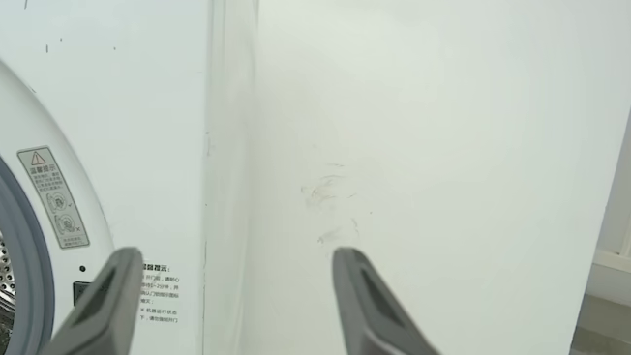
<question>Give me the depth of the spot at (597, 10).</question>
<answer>Depth: 952 millimetres.</answer>
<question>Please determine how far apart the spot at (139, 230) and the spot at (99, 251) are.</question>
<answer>50 millimetres</answer>
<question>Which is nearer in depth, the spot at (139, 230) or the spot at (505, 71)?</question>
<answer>The spot at (139, 230) is closer to the camera.</answer>
